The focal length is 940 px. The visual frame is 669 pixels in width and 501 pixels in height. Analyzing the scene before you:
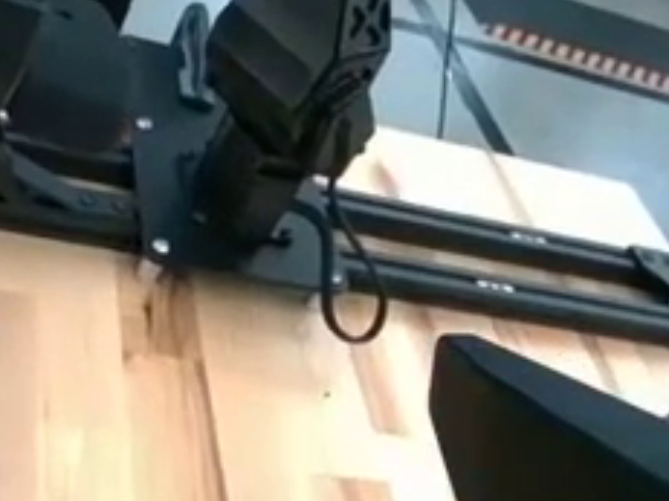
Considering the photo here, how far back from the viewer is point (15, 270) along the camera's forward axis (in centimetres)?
47.5

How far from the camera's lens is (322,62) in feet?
1.50

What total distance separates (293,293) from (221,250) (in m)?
0.06

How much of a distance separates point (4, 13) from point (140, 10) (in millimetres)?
2199

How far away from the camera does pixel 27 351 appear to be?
44.5cm

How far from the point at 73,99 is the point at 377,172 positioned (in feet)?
1.54

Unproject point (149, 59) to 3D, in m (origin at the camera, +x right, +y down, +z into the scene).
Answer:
(-0.126, -0.131, 0.627)

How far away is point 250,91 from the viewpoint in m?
0.48

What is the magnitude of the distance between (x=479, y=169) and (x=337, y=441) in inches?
13.08

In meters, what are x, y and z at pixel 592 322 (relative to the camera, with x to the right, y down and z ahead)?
(0.164, 0.047, 0.677)

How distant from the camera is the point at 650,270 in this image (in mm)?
734

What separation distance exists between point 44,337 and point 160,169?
0.14 m

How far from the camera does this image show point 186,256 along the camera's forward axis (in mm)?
513

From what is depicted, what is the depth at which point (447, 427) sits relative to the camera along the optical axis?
110 mm

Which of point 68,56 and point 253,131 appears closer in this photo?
point 68,56

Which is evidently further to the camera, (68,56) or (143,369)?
(143,369)

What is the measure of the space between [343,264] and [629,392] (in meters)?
0.21

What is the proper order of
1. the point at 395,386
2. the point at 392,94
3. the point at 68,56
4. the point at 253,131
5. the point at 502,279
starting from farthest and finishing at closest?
the point at 392,94 → the point at 502,279 → the point at 395,386 → the point at 253,131 → the point at 68,56

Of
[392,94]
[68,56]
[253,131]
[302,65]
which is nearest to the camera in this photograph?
[68,56]

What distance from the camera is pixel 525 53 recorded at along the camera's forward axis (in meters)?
3.14

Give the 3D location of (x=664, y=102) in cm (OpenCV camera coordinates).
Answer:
(103.8, -48.6, 334.5)

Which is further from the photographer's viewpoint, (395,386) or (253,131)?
(395,386)

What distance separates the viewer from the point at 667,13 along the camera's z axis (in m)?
4.01
